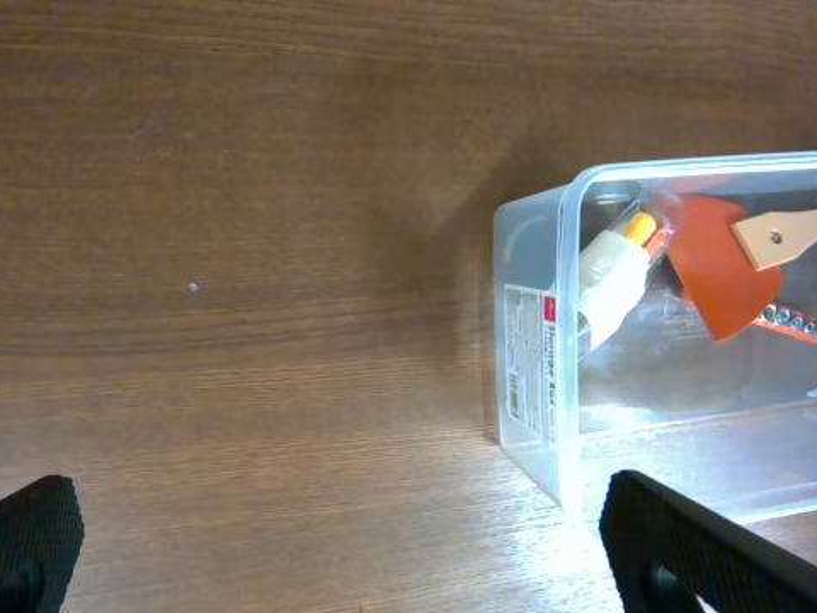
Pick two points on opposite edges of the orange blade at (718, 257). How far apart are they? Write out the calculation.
Real span ≈ 8.7 cm
Opposite edges: (683, 198), (755, 318)
Apparent span = √((755 − 683)² + (318 − 198)²) = 140 px
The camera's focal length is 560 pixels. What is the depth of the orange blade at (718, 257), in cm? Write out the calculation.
Distance from the camera = focal length × real span / apparent span = 560 × 8.7 / 140 = 34.8 cm
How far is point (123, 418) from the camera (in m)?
0.314
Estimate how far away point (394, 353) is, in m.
0.342
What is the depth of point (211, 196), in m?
0.310
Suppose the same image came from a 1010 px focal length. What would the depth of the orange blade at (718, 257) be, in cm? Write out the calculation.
Distance from the camera = focal length × real span / apparent span = 1010 × 8.7 / 140 = 62.8 cm
